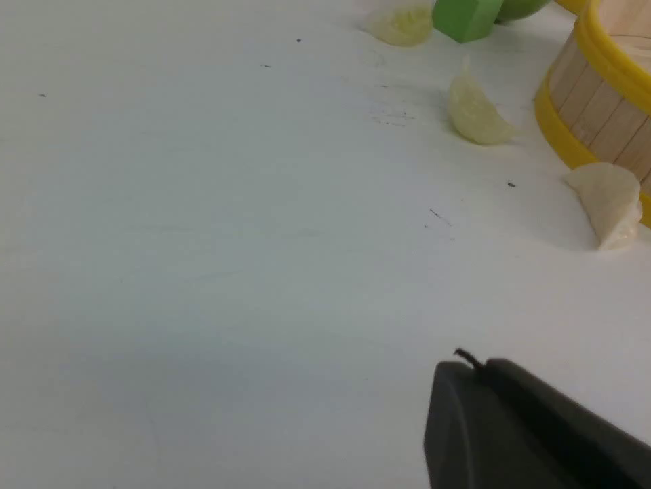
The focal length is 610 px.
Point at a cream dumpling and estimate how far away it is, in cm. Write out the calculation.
Position in the image: (609, 203)
Edges: (592, 163), (631, 241)
Size in the image = sqrt((631 - 592)^2 + (241 - 163)^2) = 87 px
Physical size: about 4.9 cm
Depth = focal length * physical size / size in the image = 610 * 4.9 / 87 = 34.4 cm
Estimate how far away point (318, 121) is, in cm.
35.7
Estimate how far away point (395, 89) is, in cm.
39.7
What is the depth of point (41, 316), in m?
0.233
